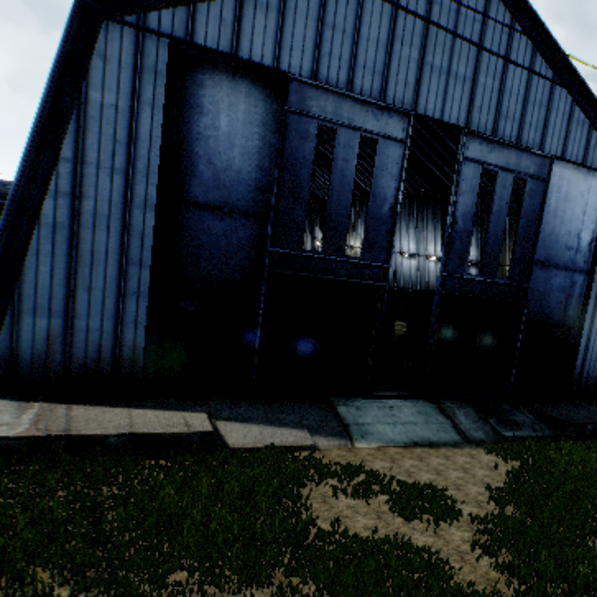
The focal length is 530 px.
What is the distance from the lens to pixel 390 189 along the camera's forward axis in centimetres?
1901

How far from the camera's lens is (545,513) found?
12.0 metres

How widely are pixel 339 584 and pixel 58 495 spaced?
21.3 ft

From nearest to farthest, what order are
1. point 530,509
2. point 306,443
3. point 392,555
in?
point 392,555, point 530,509, point 306,443

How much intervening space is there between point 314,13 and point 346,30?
3.66ft

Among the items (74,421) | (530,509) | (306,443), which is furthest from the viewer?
(306,443)

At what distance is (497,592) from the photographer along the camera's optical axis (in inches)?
338

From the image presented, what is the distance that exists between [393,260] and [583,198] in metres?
26.4

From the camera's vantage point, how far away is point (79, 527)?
10375 mm

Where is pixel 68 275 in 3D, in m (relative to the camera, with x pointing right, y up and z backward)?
(-6.39, 0.58, -16.50)

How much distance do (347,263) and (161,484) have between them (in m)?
9.87

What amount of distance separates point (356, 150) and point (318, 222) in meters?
47.8

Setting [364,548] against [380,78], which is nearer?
[364,548]

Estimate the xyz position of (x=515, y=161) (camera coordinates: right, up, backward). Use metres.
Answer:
(8.80, 5.49, -20.49)

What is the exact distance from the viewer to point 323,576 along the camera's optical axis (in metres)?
9.17

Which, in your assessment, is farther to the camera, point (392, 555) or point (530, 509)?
point (530, 509)

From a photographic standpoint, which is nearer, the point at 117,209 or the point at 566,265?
the point at 117,209

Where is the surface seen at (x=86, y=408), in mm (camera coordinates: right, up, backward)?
(-5748, -3137, -15681)

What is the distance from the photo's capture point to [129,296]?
17.1 meters

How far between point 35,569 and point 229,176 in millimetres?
12365

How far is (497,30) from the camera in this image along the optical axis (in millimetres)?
19649

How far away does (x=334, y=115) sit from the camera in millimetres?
18059

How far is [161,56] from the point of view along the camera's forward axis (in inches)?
650
